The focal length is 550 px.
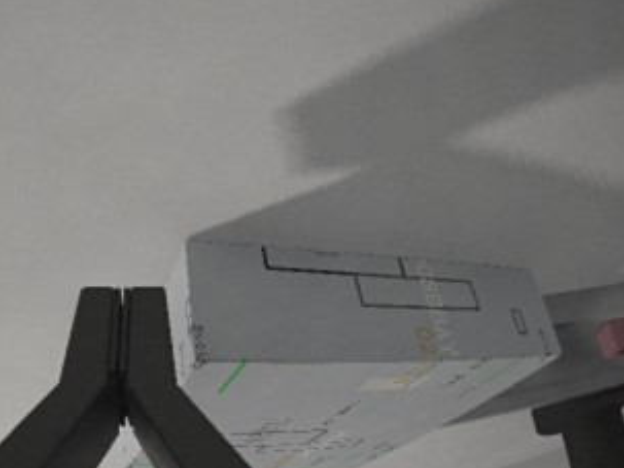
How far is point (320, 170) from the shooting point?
0.123 metres

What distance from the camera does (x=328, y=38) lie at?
0.308 ft

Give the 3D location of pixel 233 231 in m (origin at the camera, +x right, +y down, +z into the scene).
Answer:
(-0.019, -0.001, 0.135)

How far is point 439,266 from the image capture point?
0.165 meters

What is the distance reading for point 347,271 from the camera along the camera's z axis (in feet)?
0.486

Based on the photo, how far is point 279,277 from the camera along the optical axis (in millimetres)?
137

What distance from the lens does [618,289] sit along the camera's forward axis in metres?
0.217

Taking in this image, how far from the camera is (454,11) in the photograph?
3.70 inches

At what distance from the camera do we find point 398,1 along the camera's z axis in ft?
0.296
